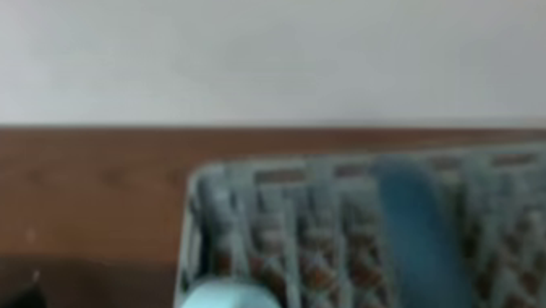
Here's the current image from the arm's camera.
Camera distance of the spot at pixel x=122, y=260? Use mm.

662 millimeters

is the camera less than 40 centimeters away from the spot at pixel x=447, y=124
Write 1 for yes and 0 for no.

0

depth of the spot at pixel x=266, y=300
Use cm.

51.0 centimeters

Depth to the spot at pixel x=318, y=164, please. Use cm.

62.3 centimeters

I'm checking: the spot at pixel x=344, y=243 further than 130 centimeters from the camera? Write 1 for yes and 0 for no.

0

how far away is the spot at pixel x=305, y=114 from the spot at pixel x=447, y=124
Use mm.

213 millimeters

